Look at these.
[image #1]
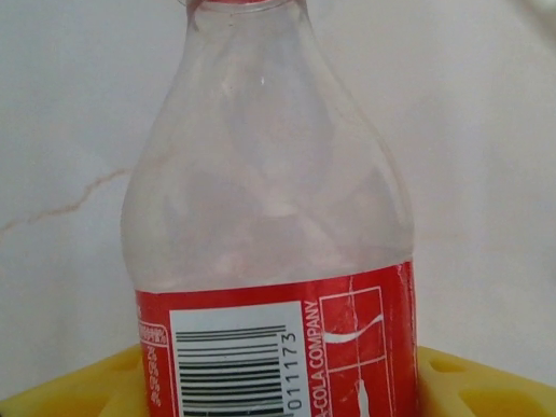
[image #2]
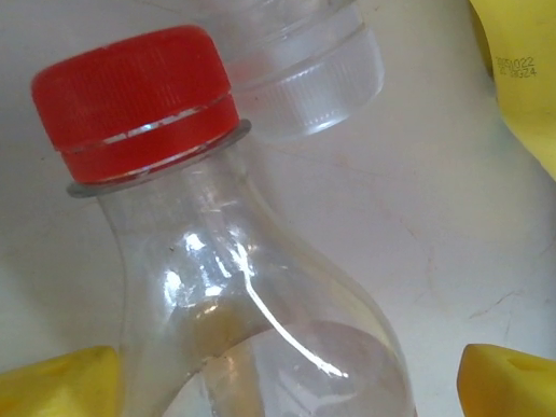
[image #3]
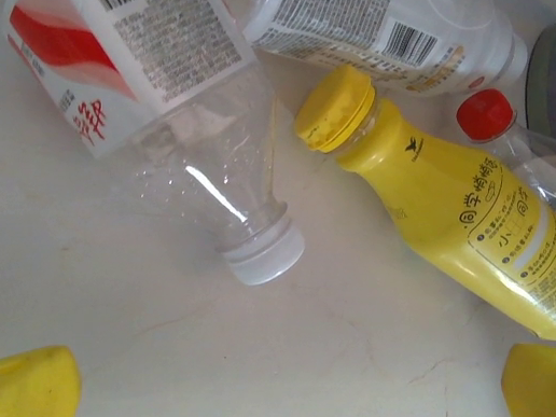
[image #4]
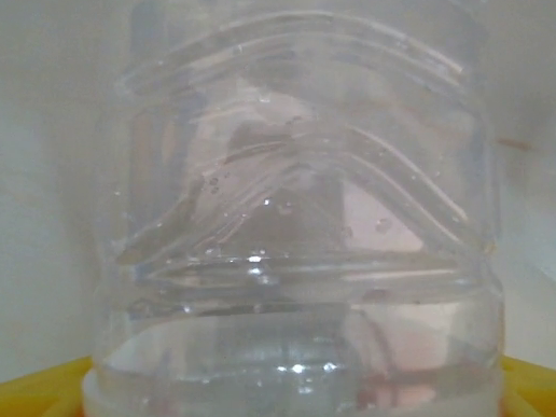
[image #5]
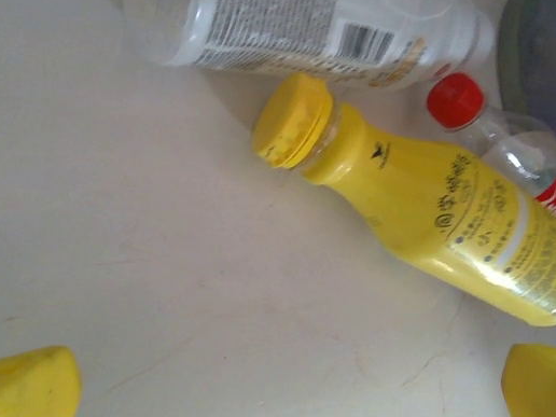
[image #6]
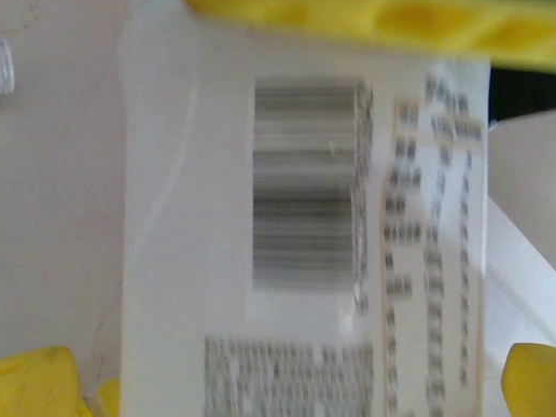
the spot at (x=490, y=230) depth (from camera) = 55.2 cm
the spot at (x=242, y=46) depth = 6.5 cm
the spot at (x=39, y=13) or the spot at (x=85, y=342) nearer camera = the spot at (x=85, y=342)
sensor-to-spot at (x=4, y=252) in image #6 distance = 26.0 cm
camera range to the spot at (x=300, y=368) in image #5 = 21.1 cm
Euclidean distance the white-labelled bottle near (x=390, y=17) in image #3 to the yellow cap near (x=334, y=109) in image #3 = 4.7 cm
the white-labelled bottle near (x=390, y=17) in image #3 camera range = 18.5 cm
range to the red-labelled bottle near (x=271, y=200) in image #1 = 6.9 cm
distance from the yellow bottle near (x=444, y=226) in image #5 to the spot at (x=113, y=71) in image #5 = 16.0 cm
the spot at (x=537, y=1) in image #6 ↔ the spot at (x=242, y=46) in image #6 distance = 3.9 cm
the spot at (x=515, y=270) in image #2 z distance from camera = 20.6 cm
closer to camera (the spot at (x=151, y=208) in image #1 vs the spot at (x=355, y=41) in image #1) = the spot at (x=151, y=208) in image #1
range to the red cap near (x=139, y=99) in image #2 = 5.9 cm
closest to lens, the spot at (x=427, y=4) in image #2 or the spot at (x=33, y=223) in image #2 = the spot at (x=33, y=223) in image #2
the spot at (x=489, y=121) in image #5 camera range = 25.3 cm
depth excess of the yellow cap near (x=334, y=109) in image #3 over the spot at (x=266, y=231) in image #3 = 3.2 cm
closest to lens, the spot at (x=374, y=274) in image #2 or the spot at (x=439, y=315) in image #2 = the spot at (x=374, y=274) in image #2
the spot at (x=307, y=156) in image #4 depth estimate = 12.6 cm
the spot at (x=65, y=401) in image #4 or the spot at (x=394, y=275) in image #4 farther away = the spot at (x=394, y=275) in image #4
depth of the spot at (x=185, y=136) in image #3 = 13.1 cm
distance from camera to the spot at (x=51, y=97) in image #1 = 16.3 cm
